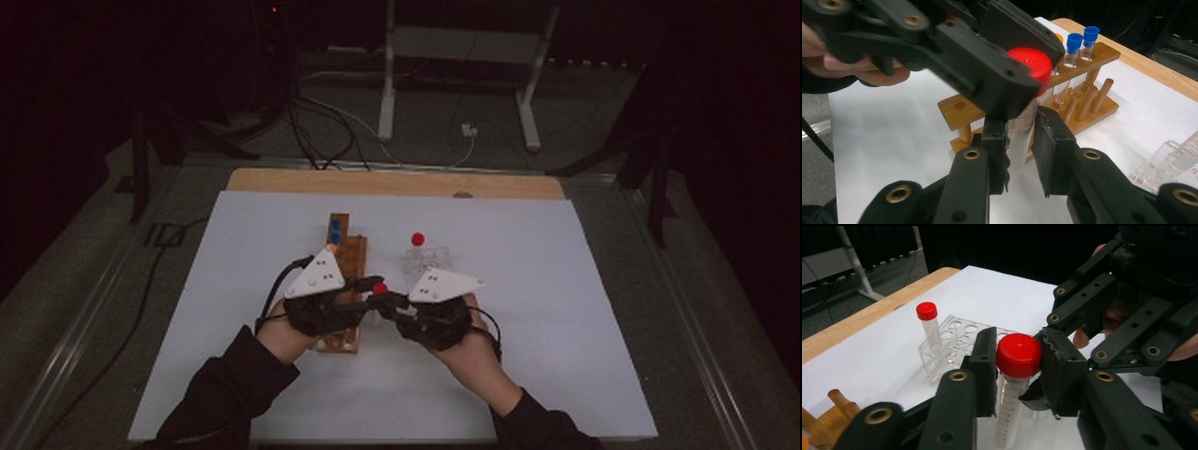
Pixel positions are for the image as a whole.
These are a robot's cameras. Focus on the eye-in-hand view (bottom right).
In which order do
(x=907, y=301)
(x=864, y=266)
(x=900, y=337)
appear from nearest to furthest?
1. (x=900, y=337)
2. (x=907, y=301)
3. (x=864, y=266)

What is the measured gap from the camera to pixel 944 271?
0.64 meters

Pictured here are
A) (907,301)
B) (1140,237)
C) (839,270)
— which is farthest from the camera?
(839,270)

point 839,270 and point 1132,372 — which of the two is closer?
point 1132,372

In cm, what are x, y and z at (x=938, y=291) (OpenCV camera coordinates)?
(-15.3, -11.5, 49.8)

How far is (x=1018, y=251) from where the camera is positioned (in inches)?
42.76

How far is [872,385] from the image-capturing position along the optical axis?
0.29 meters

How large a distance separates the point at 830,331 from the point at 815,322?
1.38 m

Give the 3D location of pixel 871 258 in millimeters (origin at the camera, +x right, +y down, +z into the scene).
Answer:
(-1307, -817, 2048)

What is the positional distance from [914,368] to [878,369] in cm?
5.5

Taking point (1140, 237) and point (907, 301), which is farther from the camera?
point (907, 301)

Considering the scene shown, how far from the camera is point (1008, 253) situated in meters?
1.14

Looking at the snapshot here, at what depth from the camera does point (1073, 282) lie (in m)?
0.14

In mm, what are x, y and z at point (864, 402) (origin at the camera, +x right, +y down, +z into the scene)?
(-181, 86, 270)

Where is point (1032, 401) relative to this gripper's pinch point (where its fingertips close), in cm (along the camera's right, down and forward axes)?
(0.9, 2.8, 0.2)

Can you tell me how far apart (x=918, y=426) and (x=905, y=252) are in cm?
276.2

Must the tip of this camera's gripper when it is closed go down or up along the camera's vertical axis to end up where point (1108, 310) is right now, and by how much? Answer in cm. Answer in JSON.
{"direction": "up", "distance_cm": 2.8}

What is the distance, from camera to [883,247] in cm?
212.4

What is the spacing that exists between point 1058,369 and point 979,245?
52.94 inches

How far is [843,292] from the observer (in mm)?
1723

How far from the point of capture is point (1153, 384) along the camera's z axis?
0.30 meters

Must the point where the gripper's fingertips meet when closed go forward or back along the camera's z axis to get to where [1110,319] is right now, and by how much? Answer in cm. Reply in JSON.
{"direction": "forward", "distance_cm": 4.4}

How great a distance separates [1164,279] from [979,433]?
227mm

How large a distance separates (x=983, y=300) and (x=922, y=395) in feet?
0.86

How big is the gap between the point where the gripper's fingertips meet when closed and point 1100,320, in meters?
0.08

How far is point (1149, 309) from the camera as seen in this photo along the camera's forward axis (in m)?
0.11

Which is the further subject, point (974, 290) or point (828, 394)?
point (974, 290)
